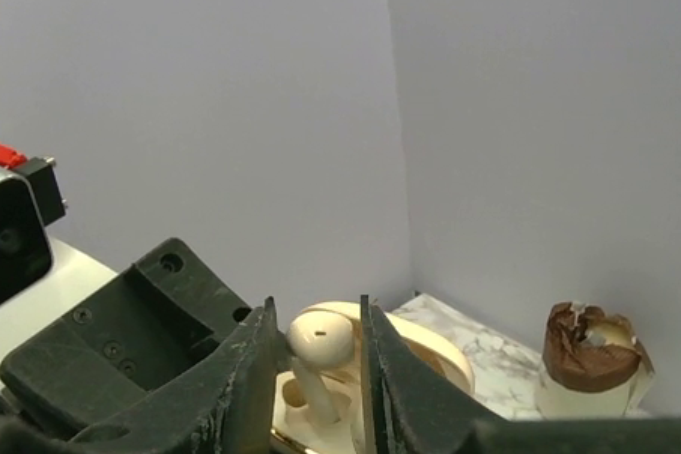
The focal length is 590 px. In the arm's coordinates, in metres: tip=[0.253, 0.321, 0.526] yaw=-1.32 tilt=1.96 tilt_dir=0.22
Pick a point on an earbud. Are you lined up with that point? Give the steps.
Earbud: at (319, 337)
Where the gripper would land if lowered straight down: (320, 341)
Error right in the picture ≈ -0.001 m
Error up in the picture ≈ 0.001 m
Picture right, in the arm's axes = (cos(yaw), sin(yaw)) = (cos(-1.32), sin(-1.32)) = (0.248, -0.969)
Picture up, in the arm's axes = (-sin(yaw), cos(yaw)) = (0.969, 0.248)
Move = error right · picture right + error up · picture up = -0.001 · (0.248, -0.969) + 0.001 · (0.969, 0.248) = (0.001, 0.001) m
Goal = tip + move = (0.253, 0.321) + (0.001, 0.001) = (0.254, 0.322) m
Distance to move = √(0.001² + 0.001²) = 0.001 m
Lined up (within 0.02 m)? 0.001 < 0.02, so yes
